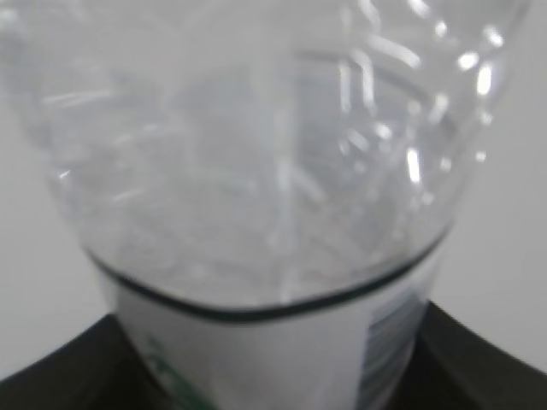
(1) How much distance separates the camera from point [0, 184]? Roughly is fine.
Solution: approx. 26 cm
